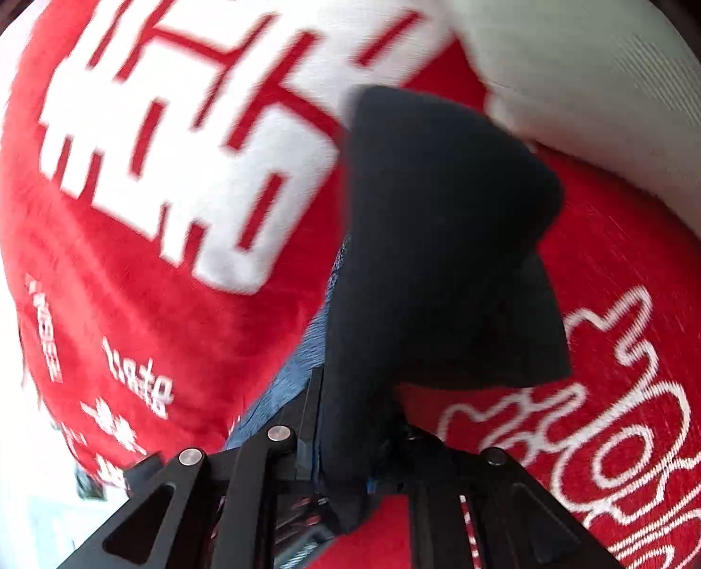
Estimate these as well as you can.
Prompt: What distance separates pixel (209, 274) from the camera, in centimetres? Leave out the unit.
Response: 24.6

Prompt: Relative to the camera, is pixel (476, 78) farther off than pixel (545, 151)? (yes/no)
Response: Yes

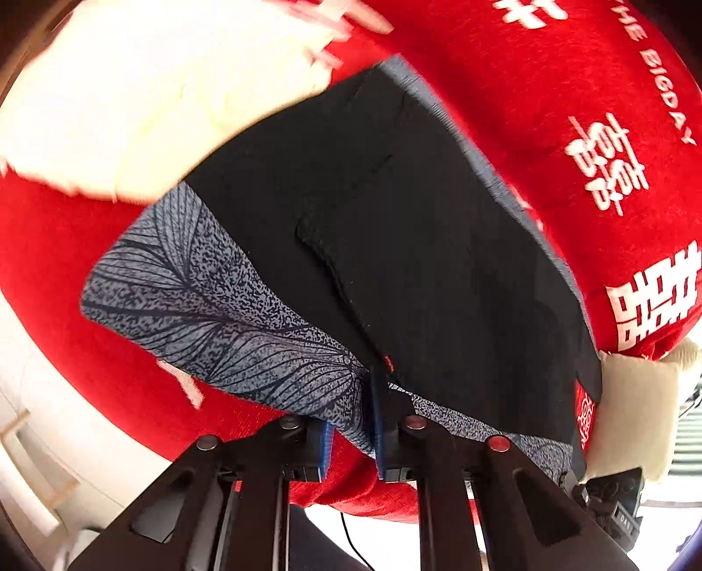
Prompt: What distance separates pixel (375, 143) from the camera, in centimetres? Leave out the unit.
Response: 19.2

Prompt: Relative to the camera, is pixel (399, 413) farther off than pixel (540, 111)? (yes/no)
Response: No

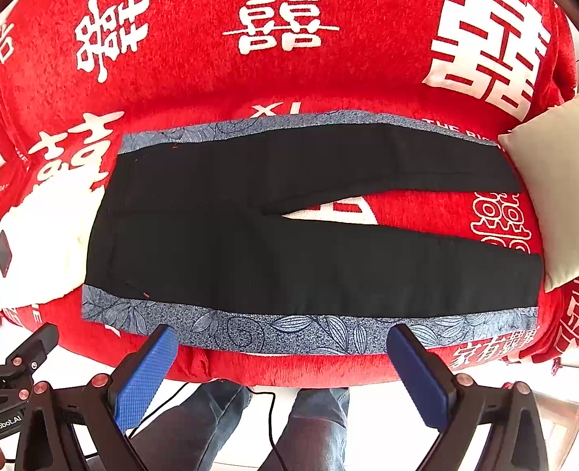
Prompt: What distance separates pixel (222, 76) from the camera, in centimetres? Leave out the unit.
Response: 37.6

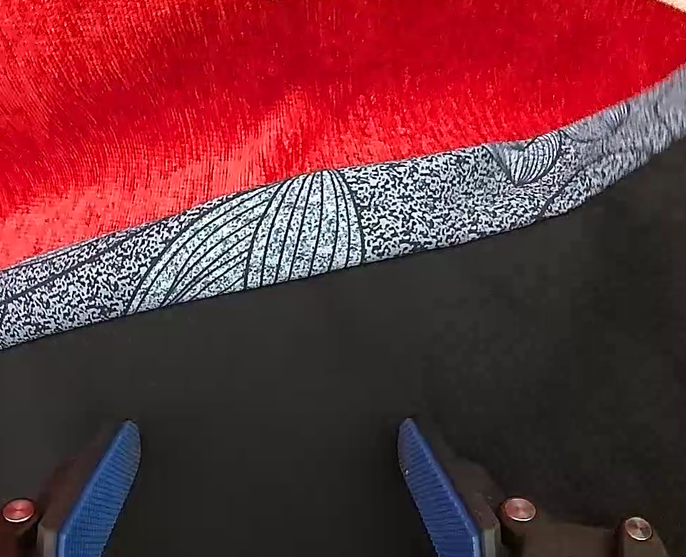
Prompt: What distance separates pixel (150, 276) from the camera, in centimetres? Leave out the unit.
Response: 14.1

